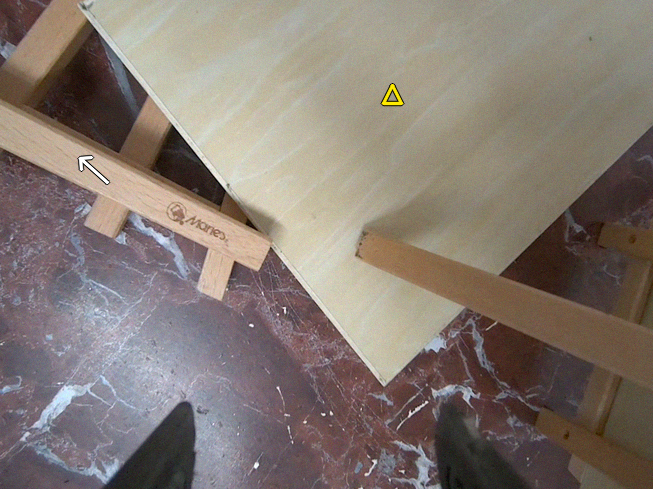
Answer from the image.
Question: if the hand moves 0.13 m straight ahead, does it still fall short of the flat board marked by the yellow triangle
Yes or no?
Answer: yes

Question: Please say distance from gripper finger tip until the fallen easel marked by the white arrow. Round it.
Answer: 0.17 m

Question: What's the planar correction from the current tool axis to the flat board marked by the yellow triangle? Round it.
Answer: right 0.05 m and up 0.05 m

